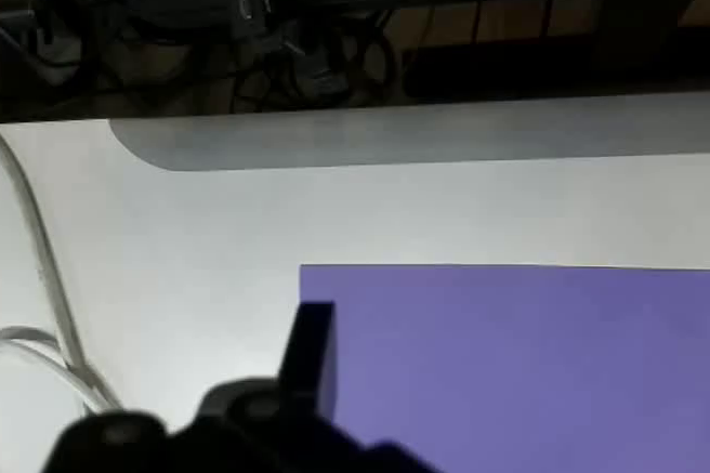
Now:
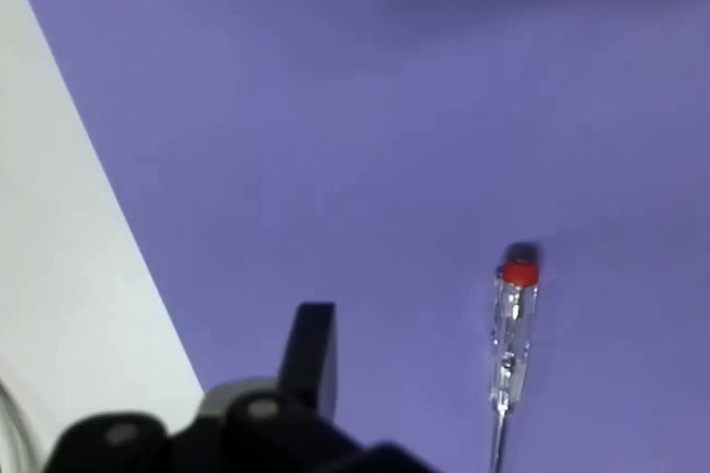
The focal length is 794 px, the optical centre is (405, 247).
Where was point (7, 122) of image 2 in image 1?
[254, 345]
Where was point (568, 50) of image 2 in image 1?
[639, 424]
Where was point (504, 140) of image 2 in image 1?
[578, 469]
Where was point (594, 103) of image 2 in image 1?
[648, 466]
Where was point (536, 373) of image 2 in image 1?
out of view
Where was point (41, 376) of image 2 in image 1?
out of view
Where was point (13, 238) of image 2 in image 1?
hidden
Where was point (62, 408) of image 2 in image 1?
out of view
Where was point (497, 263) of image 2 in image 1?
out of view
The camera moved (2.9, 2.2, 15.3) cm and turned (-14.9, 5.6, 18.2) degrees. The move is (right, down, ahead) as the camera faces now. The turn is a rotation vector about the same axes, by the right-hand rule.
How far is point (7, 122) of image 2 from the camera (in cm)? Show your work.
Match in image 1: (254, 345)
Lens distortion: small
With the camera's turn undone = (254, 345) rotated by (14.9, -5.6, -18.2) degrees = (180, 196)
Disparity in x = 180 - 7 = 173 px
Pixels from centre = 180 - 405 = -225 px
Depth = (focal length * move right - pixels from centre * move ahead) / disparity = (794 * 2.9 - (-225) * 15.3) / 173 = (2302.6 - (-3442.5)) / 173 = 5745.1 / 173 = 33.2 cm
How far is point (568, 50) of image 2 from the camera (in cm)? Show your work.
Match in image 1: (639, 424)
Lens distortion: small
With the camera's turn undone = (639, 424) rotated by (14.9, -5.6, -18.2) degrees = (565, 150)
Disparity in y = 150 - 50 = 100 px
Pixels from centre = 150 - 247 = -97 px
Depth = (focal length * move down - pixels from centre * move ahead) / disparity = (794 * 2.2 - (-97) * 15.3) / 100 = (1746.8 - (-1484.1)) / 100 = 3230.9 / 100 = 32.3 cm
